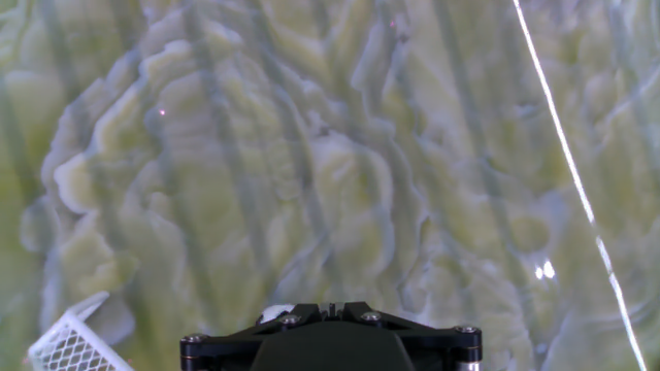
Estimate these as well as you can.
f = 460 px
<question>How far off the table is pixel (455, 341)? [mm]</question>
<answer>175</answer>
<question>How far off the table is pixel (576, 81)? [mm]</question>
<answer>0</answer>
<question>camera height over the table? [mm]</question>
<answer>296</answer>
